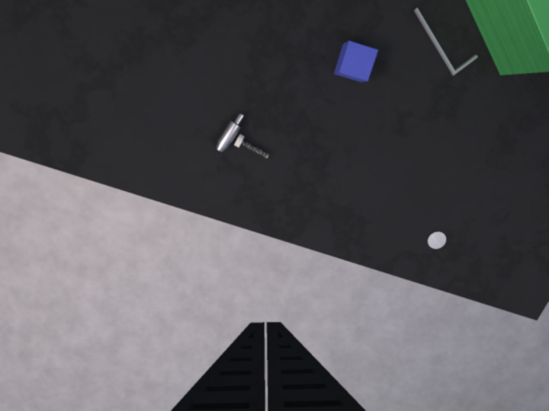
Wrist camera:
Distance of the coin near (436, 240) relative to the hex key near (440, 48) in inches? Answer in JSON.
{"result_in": 7.5}

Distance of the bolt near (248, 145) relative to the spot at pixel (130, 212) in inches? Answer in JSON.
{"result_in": 32.7}

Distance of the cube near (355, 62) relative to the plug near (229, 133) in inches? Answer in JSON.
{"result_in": 5.1}

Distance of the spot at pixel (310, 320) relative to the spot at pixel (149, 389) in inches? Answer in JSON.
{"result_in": 23.1}

